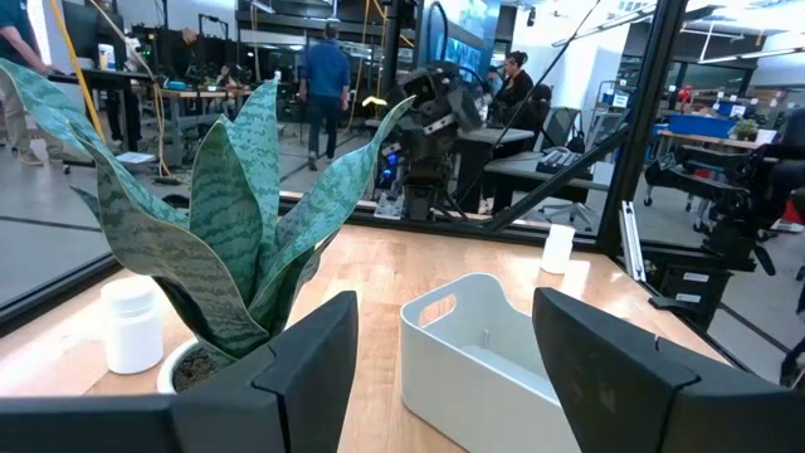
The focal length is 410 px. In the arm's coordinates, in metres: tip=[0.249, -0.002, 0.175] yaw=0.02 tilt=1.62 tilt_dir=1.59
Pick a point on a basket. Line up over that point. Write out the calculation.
Basket: pixel (484, 346)
Where the gripper would land: below the image
Offset right in the image ≈ 0.093 m
Offset up in the image ≈ 0.270 m
Image right, in the arm's axes = (cos(yaw), sin(yaw)) = (cos(0.02), sin(0.02)) = (1.000, 0.020)
Image up, in the arm's axes = (-sin(yaw), cos(yaw)) = (-0.020, 1.000)
Move = offset right × image right + offset up × image up = 0.093 × (1.000, 0.020) + 0.270 × (-0.020, 1.000) = (0.088, 0.272) m
Goal = tip + move = (0.249, -0.002) + (0.088, 0.272) = (0.337, 0.270) m
Length of the move = √(0.088² + 0.272²) = 0.286 m
Lined up before the move (within 0.02 m)? 0.286 ≥ 0.02, so no
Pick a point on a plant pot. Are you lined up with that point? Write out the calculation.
Plant pot: pixel (189, 365)
Where the gripper would land: below the image
Offset right in the image ≈ -0.133 m
Offset up in the image ≈ 0.118 m
Image right, in the arm's axes = (cos(yaw), sin(yaw)) = (cos(0.02), sin(0.02)) = (1.000, 0.020)
Image up, in the arm's axes = (-sin(yaw), cos(yaw)) = (-0.020, 1.000)
Move = offset right × image right + offset up × image up = -0.133 × (1.000, 0.020) + 0.118 × (-0.020, 1.000) = (-0.135, 0.115) m
Goal = tip + move = (0.249, -0.002) + (-0.135, 0.115) = (0.114, 0.113) m
Length of the move = √((-0.135)² + 0.115²) = 0.177 m
Lined up (within 0.02 m)? 0.177 ≥ 0.02, so no
